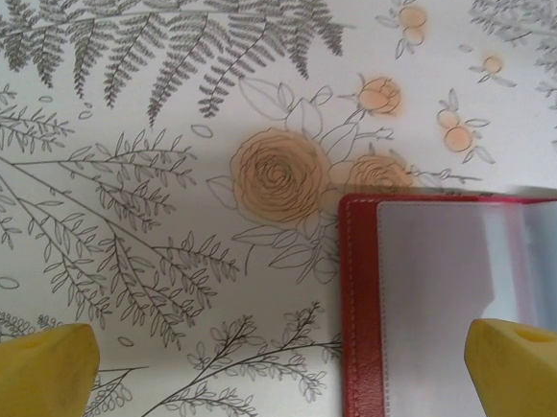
* **the wallet at x=445, y=307 depth from viewpoint:** 14.8 cm
* **the table at x=108, y=115 z distance from camera:** 14.8 cm
* **measured depth of the spot at pixel x=165, y=99:** 15.1 cm
* **measured depth of the spot at pixel x=550, y=334:** 8.0 cm
* **the spot at pixel x=99, y=341 distance from viewpoint:** 13.3 cm
* **the spot at pixel x=352, y=294 distance from lens:** 14.2 cm
